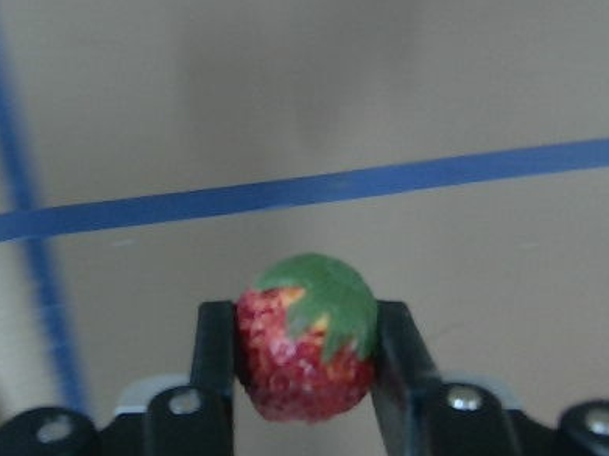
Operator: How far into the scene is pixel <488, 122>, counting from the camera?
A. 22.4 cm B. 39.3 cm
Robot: A
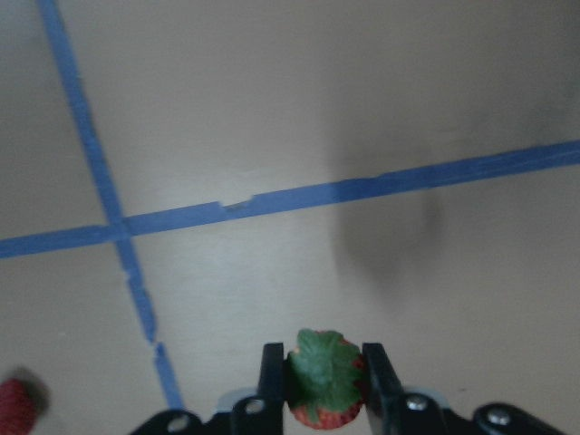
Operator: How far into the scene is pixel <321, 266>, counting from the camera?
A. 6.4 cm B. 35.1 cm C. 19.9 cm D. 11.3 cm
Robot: C
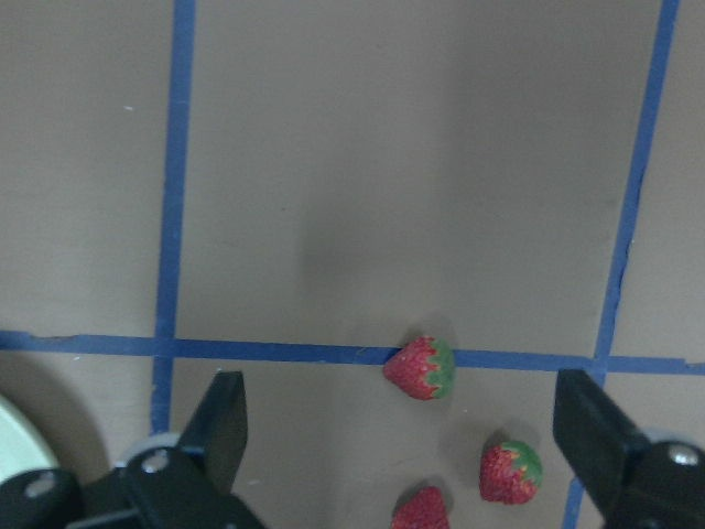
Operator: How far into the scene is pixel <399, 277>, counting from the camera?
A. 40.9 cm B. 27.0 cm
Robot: B
